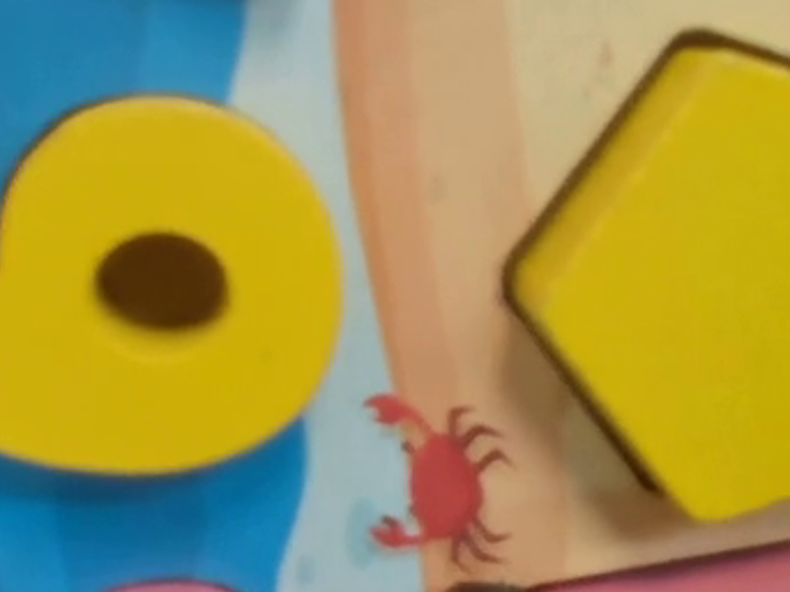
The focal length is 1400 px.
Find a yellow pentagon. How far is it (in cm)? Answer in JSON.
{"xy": [747, 282], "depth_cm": 10.5}
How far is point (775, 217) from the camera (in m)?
0.103
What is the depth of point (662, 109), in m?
0.104
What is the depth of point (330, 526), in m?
0.117
